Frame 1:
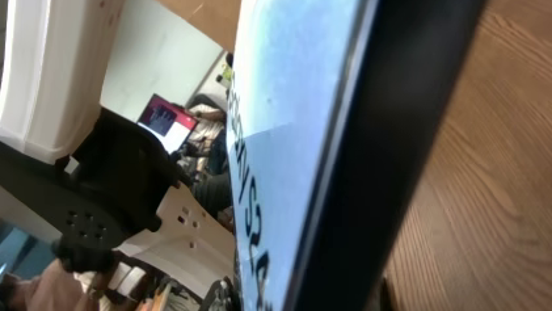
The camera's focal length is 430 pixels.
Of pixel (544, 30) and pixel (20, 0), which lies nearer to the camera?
Pixel (20, 0)
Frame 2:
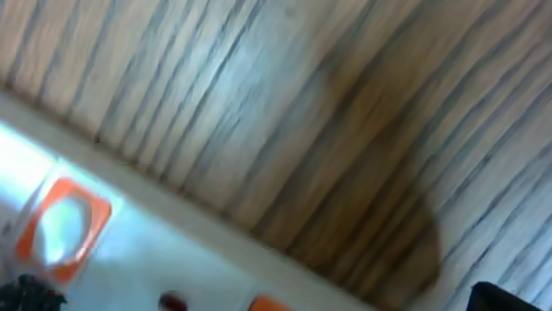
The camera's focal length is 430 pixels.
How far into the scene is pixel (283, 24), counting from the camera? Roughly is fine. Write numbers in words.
Four inches
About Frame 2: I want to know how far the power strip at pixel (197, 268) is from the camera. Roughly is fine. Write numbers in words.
Four inches
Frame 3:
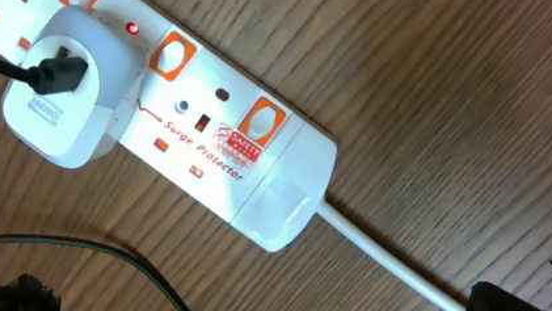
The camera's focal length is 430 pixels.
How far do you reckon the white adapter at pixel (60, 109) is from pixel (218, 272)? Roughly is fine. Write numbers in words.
Five inches
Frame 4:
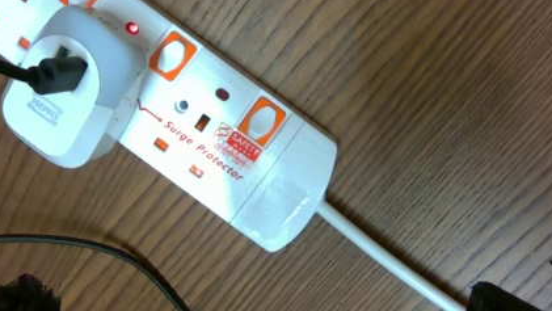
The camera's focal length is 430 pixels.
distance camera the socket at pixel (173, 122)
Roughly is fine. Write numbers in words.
Eight inches
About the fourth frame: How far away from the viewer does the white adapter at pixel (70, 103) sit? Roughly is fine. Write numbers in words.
Seven inches
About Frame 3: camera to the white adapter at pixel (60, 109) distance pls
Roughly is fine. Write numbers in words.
Seven inches
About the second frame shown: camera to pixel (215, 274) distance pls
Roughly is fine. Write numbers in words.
Four inches
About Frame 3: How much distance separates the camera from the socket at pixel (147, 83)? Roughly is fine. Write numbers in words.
Eight inches
